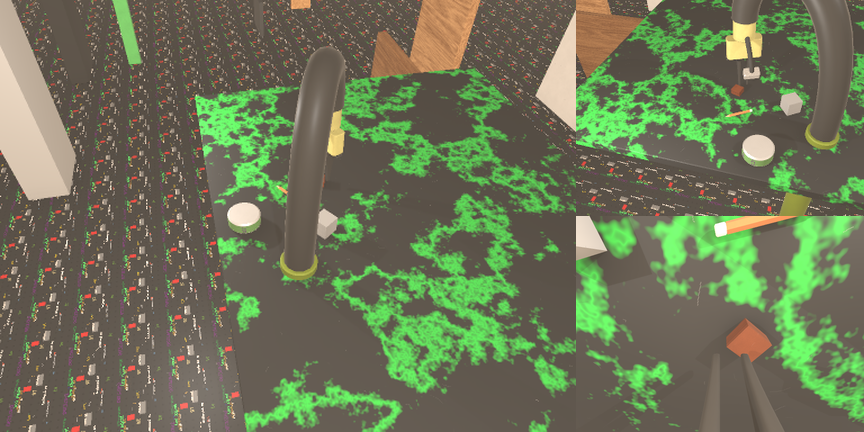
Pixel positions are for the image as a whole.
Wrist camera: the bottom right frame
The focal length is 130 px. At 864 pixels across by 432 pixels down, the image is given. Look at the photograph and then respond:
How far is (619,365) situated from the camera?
15.9 centimetres

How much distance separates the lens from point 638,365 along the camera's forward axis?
15.9cm

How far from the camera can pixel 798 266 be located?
10.8cm

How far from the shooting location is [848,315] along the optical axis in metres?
0.123

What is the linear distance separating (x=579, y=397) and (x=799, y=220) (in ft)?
1.110

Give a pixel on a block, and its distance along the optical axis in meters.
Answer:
(747, 340), 0.116 meters

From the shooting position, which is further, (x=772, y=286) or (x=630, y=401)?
(x=630, y=401)

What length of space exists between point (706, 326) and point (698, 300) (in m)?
0.028

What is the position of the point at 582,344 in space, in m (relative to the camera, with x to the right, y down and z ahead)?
(-0.160, 0.023, 0.148)

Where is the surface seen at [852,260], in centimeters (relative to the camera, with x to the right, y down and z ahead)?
(10.9, -5.2, 10.5)

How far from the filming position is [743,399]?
0.177m

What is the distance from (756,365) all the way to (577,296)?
0.660ft

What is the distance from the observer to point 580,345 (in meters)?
0.149

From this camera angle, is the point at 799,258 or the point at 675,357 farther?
the point at 675,357

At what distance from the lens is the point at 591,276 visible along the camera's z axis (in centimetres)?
11.7

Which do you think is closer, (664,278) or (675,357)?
(664,278)

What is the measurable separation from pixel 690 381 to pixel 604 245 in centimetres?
16.3

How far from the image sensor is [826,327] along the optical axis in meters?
0.129
